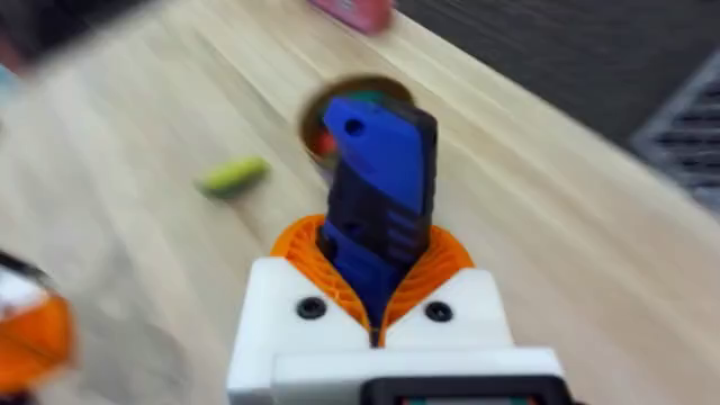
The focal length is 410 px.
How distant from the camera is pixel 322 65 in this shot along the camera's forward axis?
0.669m

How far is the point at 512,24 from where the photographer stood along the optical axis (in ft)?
5.780

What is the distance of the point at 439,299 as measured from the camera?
0.126 meters

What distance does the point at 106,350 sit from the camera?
18.67 inches

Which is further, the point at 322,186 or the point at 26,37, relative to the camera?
the point at 26,37

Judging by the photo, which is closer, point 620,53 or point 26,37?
point 26,37

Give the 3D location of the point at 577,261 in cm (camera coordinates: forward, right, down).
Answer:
(45.1, 23.3, 7.1)

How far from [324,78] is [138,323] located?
42.8cm

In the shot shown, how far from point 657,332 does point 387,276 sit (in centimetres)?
39.0

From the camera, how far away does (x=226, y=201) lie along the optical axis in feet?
1.834

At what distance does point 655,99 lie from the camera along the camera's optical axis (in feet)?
4.820

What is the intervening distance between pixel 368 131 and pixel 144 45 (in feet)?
2.627

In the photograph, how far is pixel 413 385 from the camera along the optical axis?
0.308 ft

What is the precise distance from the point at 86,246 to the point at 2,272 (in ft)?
0.744

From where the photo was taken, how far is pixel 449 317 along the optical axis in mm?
121

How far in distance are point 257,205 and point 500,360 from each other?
483mm

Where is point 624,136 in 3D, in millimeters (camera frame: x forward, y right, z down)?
(1418, 897, -207)

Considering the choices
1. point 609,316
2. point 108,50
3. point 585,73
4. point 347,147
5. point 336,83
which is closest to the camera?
point 347,147

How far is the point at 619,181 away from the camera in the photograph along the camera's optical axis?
0.488 meters

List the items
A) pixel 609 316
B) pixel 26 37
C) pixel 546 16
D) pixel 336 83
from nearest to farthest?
1. pixel 609 316
2. pixel 336 83
3. pixel 26 37
4. pixel 546 16

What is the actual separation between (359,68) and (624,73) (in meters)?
1.358

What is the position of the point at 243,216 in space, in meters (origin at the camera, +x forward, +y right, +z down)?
(0.543, -0.160, 0.027)

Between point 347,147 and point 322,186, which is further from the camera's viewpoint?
point 322,186
